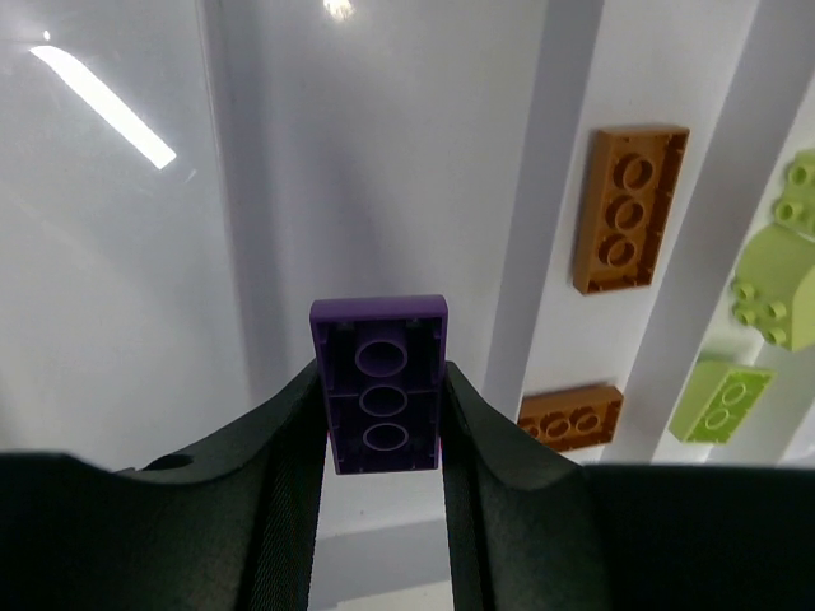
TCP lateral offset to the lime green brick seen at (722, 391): right 162 millimetres
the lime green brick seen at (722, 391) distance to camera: 245 millimetres
